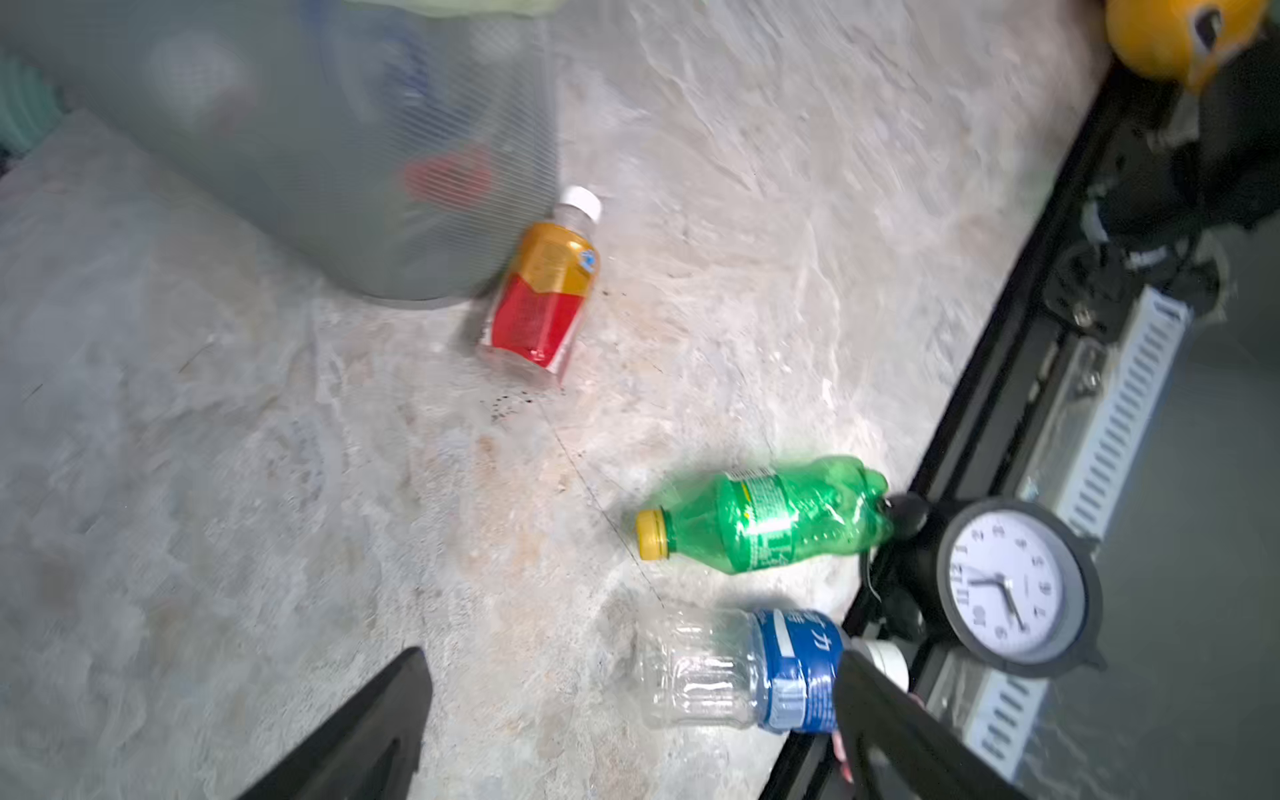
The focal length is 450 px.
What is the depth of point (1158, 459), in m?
0.344
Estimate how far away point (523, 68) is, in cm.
21.7
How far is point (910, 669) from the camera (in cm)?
31.0
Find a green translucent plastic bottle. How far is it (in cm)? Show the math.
Location: (762, 518)
Endpoints: (637, 537), (878, 500)
Span in pixels = √((878 - 637)² + (537 - 500)²) = 244 px
Real span ≈ 15.4 cm
Depth = focal length · real span / span in pixels = 450 · 15.4 / 244 = 28.4 cm
